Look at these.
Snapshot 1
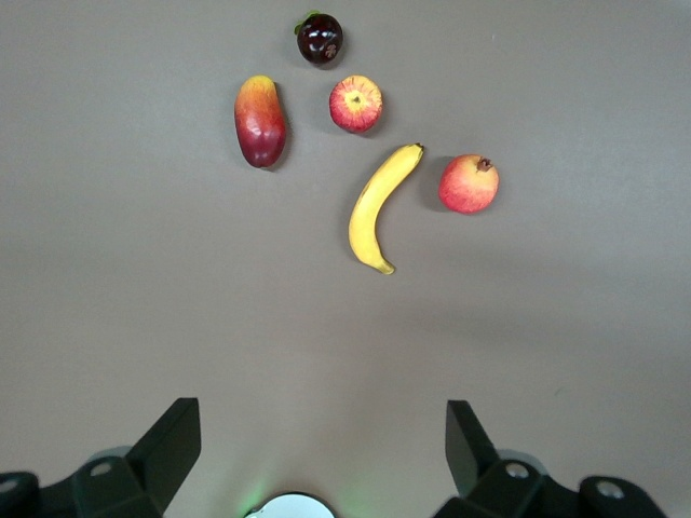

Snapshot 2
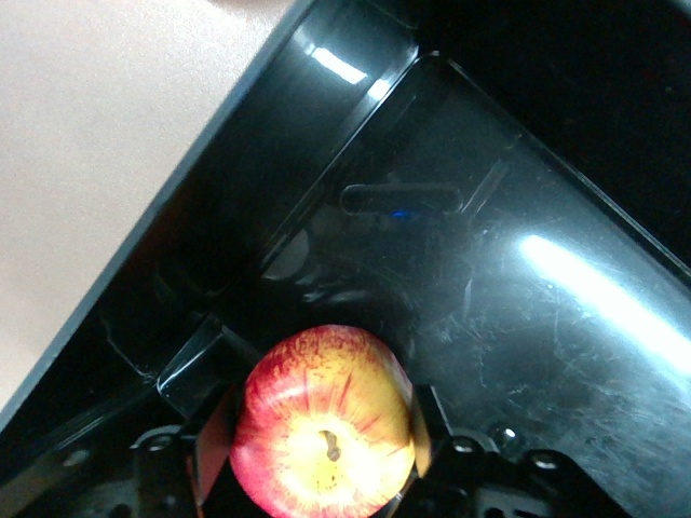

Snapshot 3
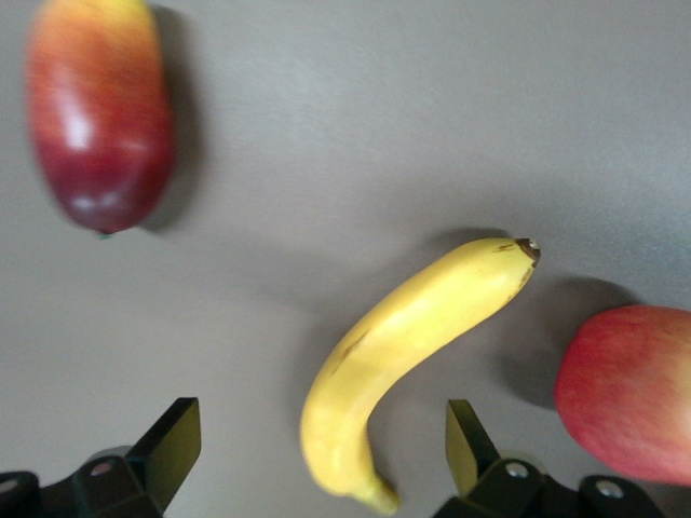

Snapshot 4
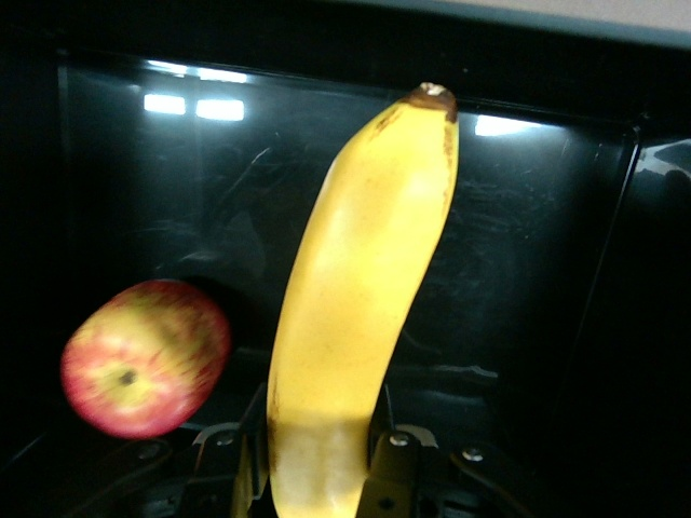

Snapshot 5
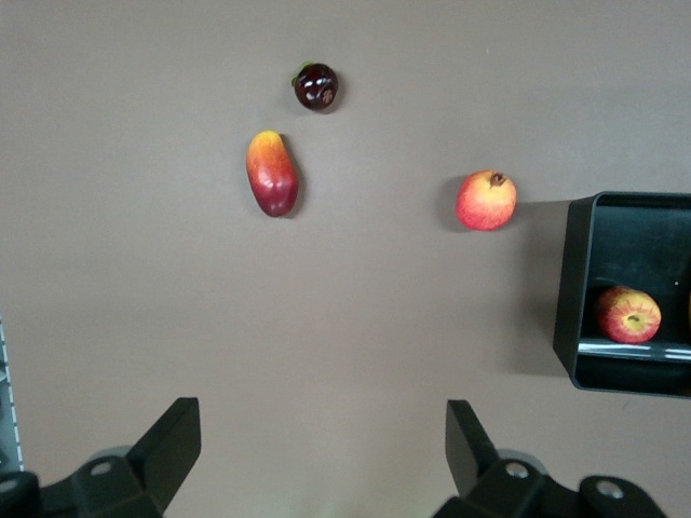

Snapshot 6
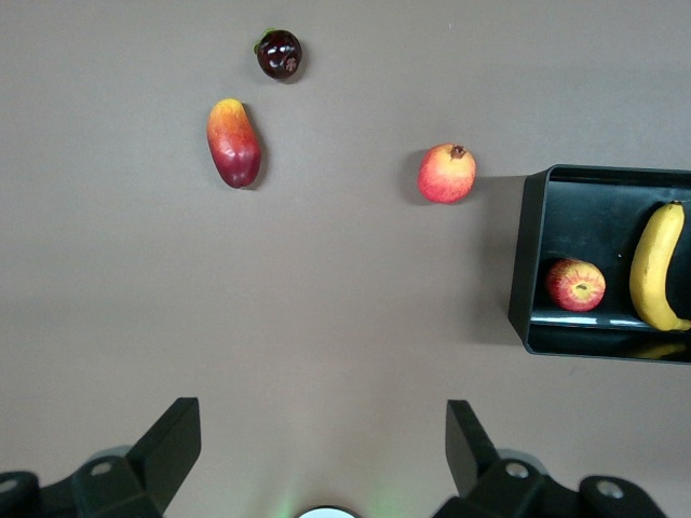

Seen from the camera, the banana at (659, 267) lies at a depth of 57.0 centimetres.
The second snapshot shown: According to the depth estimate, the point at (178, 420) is 22.1 centimetres from the camera.
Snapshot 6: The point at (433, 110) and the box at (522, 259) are 24.4 centimetres apart.
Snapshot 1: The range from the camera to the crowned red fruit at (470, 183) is 53.8 centimetres.
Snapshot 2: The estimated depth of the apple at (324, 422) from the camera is 14.1 centimetres.
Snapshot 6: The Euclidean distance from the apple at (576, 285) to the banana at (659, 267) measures 12.5 centimetres.
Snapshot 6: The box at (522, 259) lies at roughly 58.4 centimetres from the camera.
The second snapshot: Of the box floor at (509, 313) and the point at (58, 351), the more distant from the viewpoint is the box floor at (509, 313).
